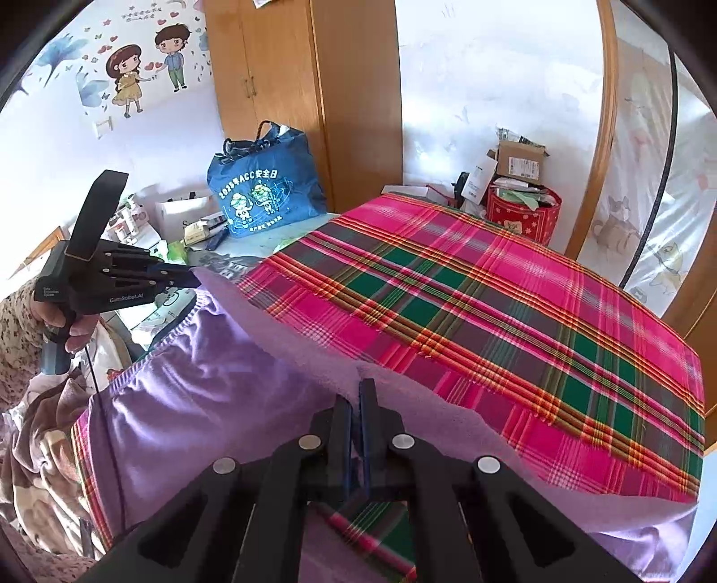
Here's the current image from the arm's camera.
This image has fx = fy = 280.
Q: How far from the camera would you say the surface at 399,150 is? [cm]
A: Around 123.8 cm.
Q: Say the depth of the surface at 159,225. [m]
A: I'd estimate 1.071 m.
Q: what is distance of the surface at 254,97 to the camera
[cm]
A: Estimated at 86.5 cm.
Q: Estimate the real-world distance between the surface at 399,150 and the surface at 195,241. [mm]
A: I get 1090 mm.
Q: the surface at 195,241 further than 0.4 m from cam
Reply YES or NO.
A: YES
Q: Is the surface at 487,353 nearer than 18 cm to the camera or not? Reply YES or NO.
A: NO
